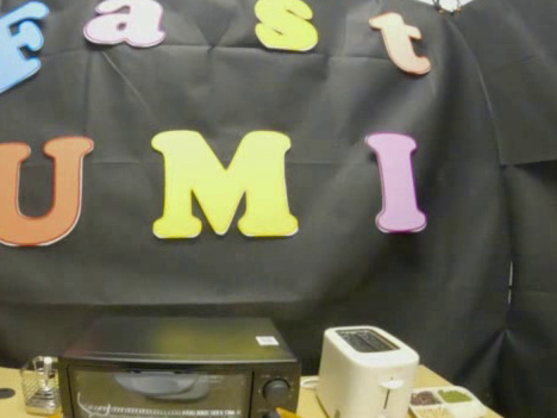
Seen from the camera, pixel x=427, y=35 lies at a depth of 120.1cm.
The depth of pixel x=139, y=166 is 93.4cm.
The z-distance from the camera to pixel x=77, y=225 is 84.2cm.
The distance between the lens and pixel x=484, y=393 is 101.4cm.
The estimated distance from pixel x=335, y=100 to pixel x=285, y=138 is 22.1cm.
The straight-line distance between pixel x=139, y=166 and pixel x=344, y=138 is 55.8cm.
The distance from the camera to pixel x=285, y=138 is 105.1cm.
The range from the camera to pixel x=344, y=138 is 107.6cm.
